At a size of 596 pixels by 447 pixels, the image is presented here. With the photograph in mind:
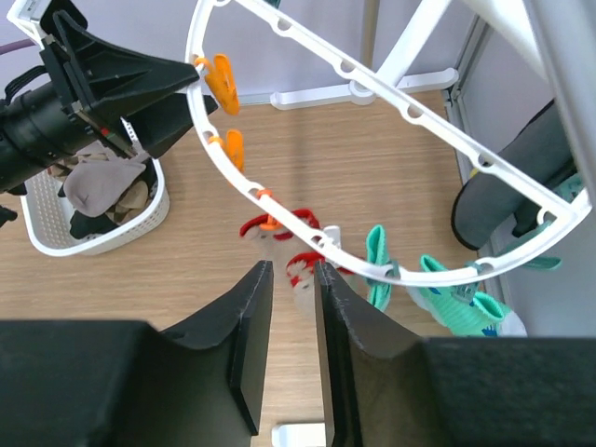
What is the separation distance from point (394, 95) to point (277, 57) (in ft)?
1.599

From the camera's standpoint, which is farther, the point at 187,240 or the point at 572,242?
the point at 187,240

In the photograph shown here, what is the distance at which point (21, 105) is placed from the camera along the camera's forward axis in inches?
11.31

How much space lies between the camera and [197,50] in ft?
0.970

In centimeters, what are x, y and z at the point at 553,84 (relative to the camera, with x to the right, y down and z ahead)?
(7.8, -4.3, 11.1)

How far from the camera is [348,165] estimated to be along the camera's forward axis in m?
0.688

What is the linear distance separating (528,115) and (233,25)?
1.628 feet

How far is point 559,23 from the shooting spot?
113mm

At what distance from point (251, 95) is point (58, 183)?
429mm

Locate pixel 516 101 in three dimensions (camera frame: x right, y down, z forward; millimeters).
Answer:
(334, -186, 555)

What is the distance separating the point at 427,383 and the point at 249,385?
6.3cm

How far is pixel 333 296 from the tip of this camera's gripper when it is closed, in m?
0.050

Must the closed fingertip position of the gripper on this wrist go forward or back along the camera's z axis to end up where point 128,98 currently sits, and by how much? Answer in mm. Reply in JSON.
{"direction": "forward", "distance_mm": 125}

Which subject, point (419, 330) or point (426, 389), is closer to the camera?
point (426, 389)

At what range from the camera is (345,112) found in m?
0.733

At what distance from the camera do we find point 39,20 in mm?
301

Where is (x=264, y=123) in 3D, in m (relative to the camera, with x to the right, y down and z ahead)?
(-0.072, -0.203, 0.741)

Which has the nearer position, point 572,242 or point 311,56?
point 572,242

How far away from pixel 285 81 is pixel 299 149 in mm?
157

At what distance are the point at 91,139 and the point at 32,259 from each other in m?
0.513

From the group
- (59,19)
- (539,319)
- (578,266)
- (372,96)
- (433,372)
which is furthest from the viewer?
(372,96)

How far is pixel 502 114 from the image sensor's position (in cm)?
59.7

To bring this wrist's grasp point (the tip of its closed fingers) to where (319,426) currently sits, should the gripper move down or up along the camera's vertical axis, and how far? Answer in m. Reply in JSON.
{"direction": "down", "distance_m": 0.271}

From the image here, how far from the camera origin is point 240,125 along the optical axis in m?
0.745

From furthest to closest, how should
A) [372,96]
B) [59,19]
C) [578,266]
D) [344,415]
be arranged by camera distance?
1. [372,96]
2. [578,266]
3. [59,19]
4. [344,415]

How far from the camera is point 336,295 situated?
0.332 feet

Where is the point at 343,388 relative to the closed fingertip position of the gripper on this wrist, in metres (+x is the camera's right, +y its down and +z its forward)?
(0.011, 0.014, -0.079)
